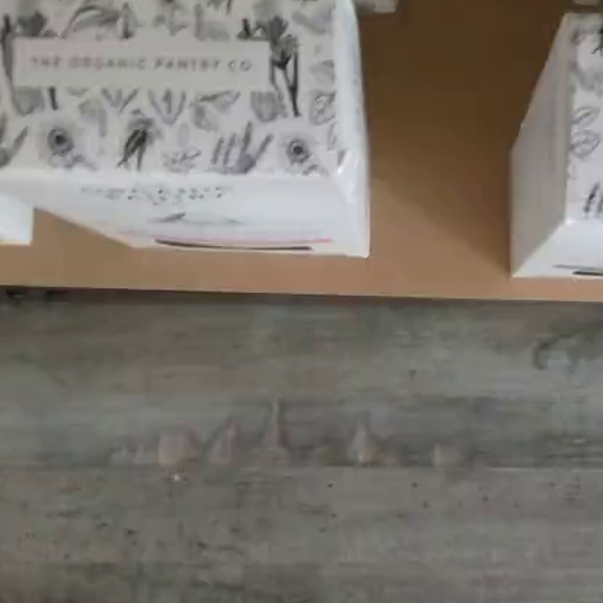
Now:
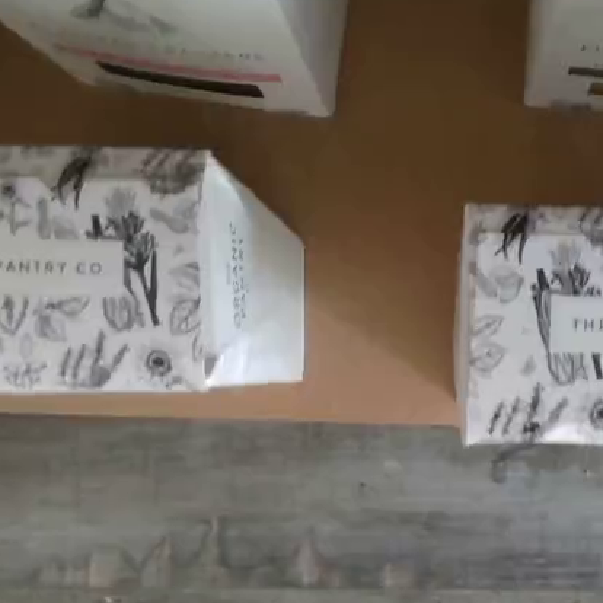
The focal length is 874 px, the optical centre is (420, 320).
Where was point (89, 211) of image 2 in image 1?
[239, 16]
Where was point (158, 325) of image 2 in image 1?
[298, 116]
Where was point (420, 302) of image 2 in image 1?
[476, 185]
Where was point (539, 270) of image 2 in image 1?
out of view
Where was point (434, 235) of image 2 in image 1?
[489, 123]
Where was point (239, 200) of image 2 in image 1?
[355, 26]
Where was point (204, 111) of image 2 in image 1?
hidden
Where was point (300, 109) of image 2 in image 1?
[371, 3]
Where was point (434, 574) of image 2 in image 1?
[481, 453]
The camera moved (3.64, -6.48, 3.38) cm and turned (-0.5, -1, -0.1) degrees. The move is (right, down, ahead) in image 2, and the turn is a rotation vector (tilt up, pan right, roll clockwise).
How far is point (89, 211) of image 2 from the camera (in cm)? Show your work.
In image 1: (239, 16)
Lens distortion: small
With the camera's turn undone = (239, 16) rotated by (0.5, 1, 0.1) degrees = (255, 8)
Parallax in y = 8 - 211 = -203 px
Pixels from centre = 8 - 320 = -312 px
Depth = (focal length * move down - pixels from centre * move ahead) / parallax = (874 * (-6.48) - (-312) * 3.38) / (-203) = (-5663.52 - (-1054.56)) / (-203) = -4608.96 / (-203) = 22.7 cm
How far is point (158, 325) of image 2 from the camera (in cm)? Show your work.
In image 1: (298, 116)
Lens distortion: small
With the camera's turn undone = (298, 116) rotated by (0.5, 1, 0.1) degrees = (314, 108)
Parallax in y = 108 - 325 = -217 px
Pixels from centre = 108 - 320 = -212 px
Depth = (focal length * move down - pixels from centre * move ahead) / parallax = (874 * (-6.48) - (-212) * 3.38) / (-217) = (-5663.52 - (-716.56)) / (-217) = -4946.96 / (-217) = 22.8 cm
